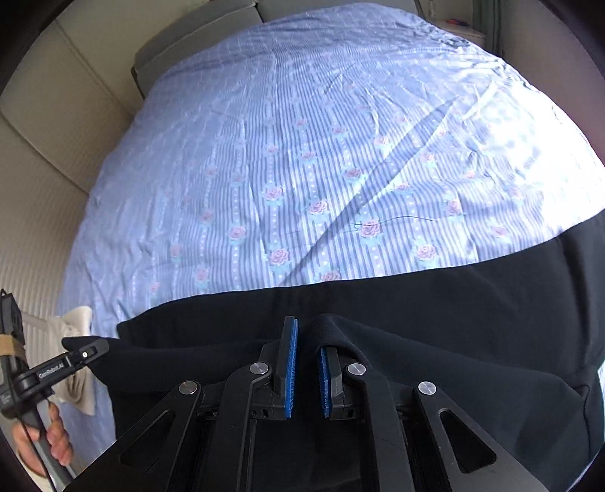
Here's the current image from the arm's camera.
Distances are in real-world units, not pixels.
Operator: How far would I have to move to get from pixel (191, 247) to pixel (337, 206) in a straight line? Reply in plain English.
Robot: From pixel (191, 247) to pixel (337, 206) it is 20.4 centimetres.
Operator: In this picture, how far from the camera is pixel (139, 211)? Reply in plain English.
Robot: Pixel (139, 211) is at a depth of 38.3 centimetres.
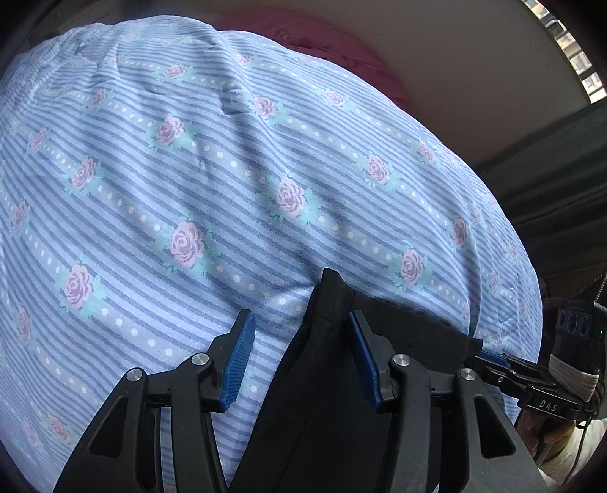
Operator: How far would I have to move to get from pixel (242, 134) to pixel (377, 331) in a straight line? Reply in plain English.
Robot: From pixel (242, 134) to pixel (377, 331) it is 13.6 centimetres.
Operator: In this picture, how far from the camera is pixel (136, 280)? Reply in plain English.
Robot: Pixel (136, 280) is at a depth of 8.7 centimetres.
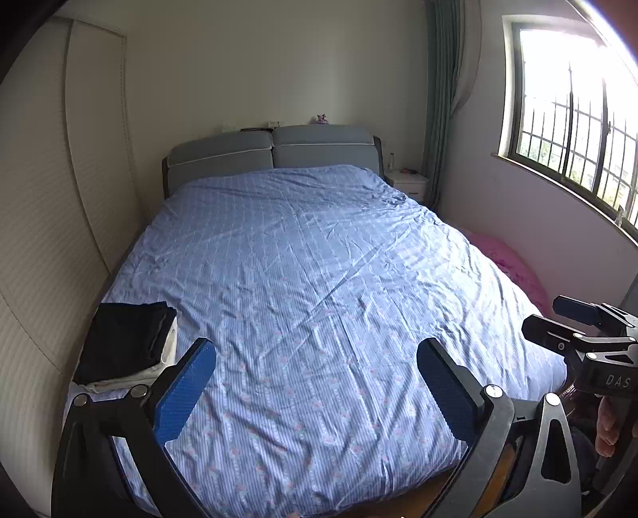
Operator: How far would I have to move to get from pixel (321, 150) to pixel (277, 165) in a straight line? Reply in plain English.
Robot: From pixel (321, 150) to pixel (277, 165) it is 36.8 centimetres.
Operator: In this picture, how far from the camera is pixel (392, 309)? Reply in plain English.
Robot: Pixel (392, 309) is at a depth of 68.5 centimetres.
